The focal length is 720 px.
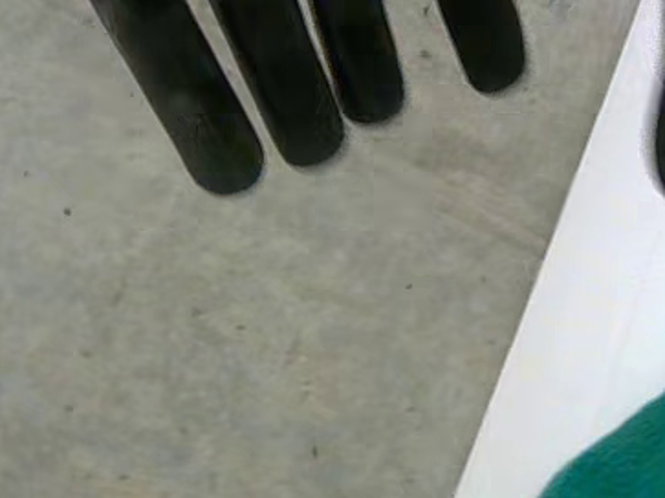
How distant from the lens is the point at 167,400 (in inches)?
19.15

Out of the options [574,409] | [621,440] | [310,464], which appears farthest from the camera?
[310,464]

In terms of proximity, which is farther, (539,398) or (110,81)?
(110,81)

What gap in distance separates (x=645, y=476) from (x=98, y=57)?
460 millimetres

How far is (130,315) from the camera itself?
1.621 feet

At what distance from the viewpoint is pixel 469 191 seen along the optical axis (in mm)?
547

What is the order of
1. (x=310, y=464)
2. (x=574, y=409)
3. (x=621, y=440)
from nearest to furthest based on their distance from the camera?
(x=621, y=440) → (x=574, y=409) → (x=310, y=464)

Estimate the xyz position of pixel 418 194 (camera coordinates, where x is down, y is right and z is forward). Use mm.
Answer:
(-41, 66, 540)

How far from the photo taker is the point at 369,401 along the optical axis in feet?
1.65

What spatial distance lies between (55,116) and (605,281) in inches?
14.91

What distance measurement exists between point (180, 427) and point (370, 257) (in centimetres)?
17.0

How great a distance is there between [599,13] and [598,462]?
0.49 metres

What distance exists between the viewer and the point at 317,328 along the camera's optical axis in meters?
0.51

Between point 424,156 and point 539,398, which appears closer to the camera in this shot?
point 539,398

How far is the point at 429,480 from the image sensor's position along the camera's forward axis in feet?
1.63

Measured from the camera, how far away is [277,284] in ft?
1.68

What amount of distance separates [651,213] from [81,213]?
36.3cm

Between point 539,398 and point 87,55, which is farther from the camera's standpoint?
point 87,55

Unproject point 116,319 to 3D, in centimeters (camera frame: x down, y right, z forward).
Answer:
(4.5, -13.8, 49.2)

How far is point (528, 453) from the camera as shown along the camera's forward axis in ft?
1.33

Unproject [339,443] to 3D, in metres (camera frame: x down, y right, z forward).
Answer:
(0.131, 0.006, 0.496)

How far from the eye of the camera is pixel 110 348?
0.49 meters

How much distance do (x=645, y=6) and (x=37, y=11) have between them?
48.0 centimetres
